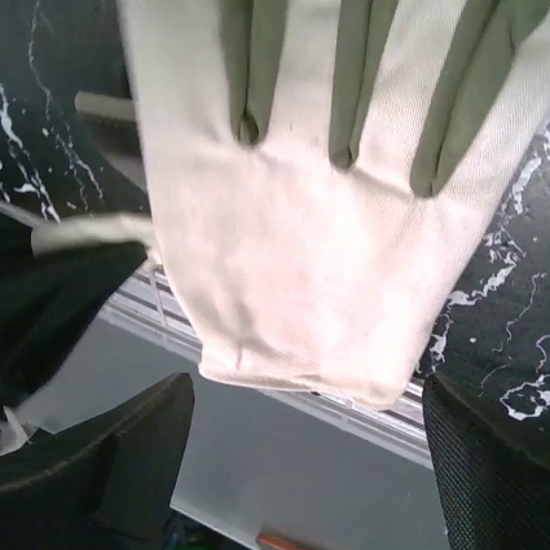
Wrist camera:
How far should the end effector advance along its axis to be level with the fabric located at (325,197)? 9.3 centimeters
